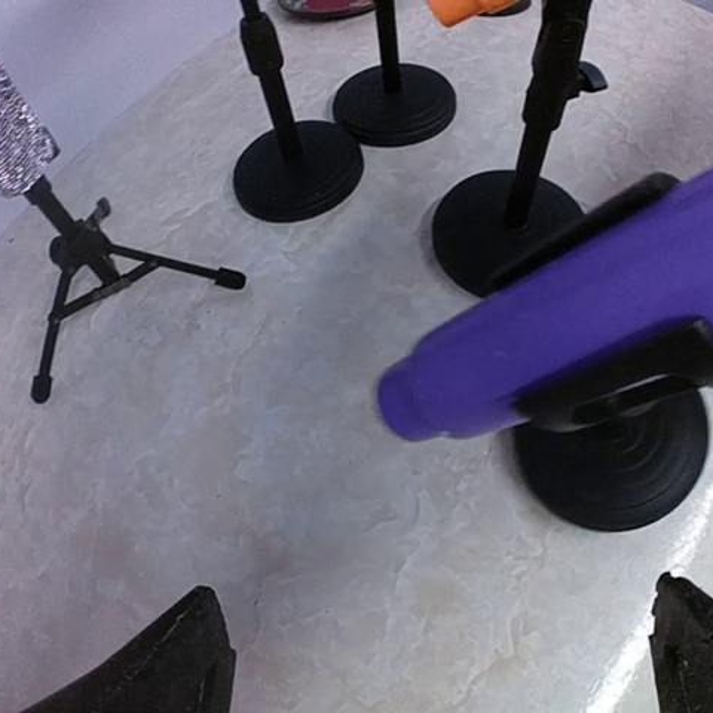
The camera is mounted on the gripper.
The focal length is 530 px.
the stand at 299,170 lateral side vs the fingertips - Left.
Up or down in image to aim the gripper at the stand at 299,170 - Up.
depth at the stand at 299,170 - 0.39 m.
